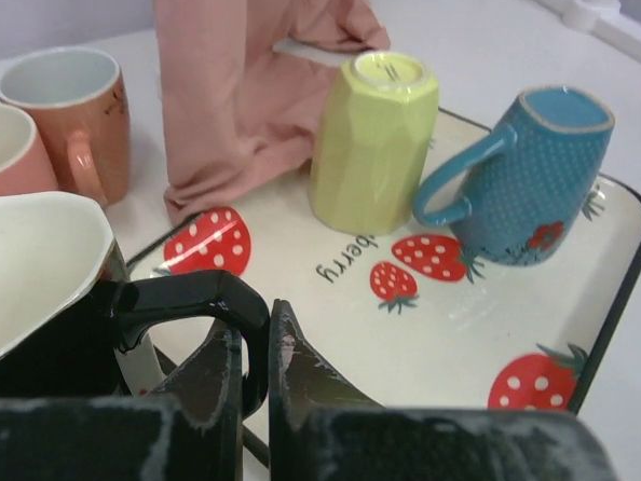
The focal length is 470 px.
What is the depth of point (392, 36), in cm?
57.7
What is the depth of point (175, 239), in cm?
33.3
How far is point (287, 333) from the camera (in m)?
0.112
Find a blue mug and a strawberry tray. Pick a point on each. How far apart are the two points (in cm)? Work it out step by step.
Blue mug: pixel (531, 165), depth ≈ 28.2 cm
Strawberry tray: pixel (449, 332), depth ≈ 29.6 cm
Offset in the image plane ≈ 11.3 cm
Depth offset = 29.6 - 28.2 = 1.4 cm
Straight-line distance = √(offset in the image plane² + depth offset²) = √(11.3² + 1.4²) = 11.4 cm
